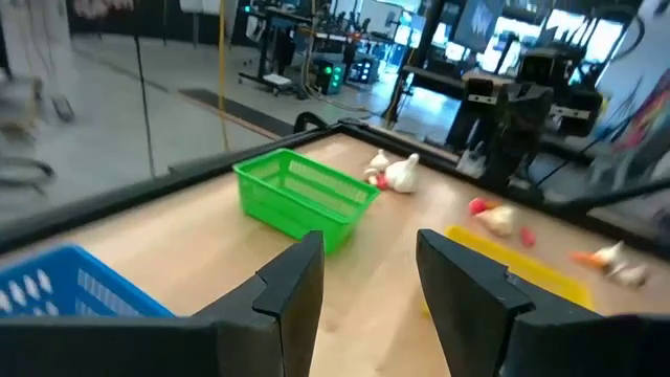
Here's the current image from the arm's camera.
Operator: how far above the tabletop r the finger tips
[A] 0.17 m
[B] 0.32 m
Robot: [A]
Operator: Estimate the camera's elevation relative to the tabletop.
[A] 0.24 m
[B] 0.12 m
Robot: [A]
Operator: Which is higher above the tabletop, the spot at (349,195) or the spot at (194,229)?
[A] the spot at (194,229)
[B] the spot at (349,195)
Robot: [B]
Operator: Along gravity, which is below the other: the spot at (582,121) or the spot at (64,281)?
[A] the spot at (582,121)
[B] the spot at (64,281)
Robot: [B]
